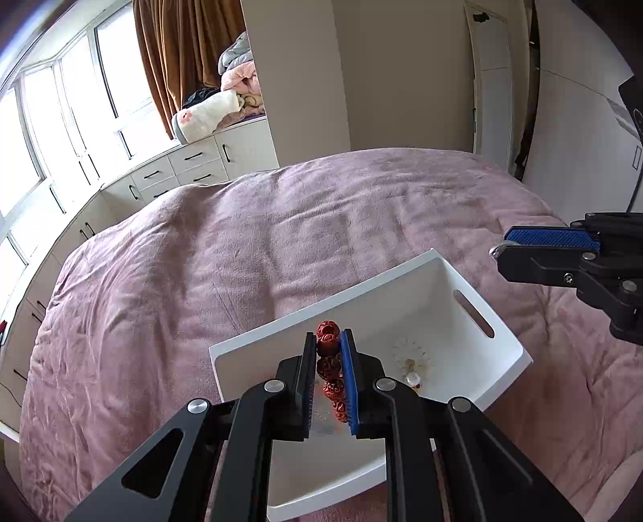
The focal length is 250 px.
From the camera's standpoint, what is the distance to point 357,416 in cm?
7.0

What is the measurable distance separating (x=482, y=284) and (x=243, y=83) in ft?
5.26

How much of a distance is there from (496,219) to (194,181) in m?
1.70

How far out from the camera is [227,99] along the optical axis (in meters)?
1.10

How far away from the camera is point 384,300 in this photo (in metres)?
0.29

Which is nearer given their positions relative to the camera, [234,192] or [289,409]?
[289,409]

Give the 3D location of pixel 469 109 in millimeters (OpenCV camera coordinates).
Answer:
(900, -1034, 1062)

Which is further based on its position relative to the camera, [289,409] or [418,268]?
[418,268]

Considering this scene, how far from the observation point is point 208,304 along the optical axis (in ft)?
1.24

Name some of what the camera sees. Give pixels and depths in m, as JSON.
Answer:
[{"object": "mauve blanket", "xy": [306, 240], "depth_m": 0.471}, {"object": "white tray", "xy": [406, 280], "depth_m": 0.283}]

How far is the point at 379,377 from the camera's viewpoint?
0.09m

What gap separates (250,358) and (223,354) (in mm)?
33

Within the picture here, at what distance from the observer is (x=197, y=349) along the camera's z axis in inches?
12.77

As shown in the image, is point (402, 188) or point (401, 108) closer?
point (402, 188)

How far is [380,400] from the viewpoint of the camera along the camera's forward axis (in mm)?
75

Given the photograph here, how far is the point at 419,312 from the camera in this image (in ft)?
1.14

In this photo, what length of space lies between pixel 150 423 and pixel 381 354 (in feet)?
1.17

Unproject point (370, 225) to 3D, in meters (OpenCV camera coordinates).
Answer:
(0.093, -0.103, 0.479)
